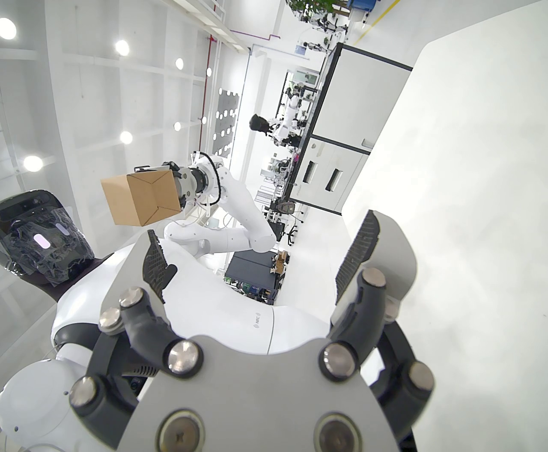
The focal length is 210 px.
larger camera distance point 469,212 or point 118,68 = point 118,68
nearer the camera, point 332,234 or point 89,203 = point 332,234
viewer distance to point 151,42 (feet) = 13
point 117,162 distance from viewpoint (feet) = 13
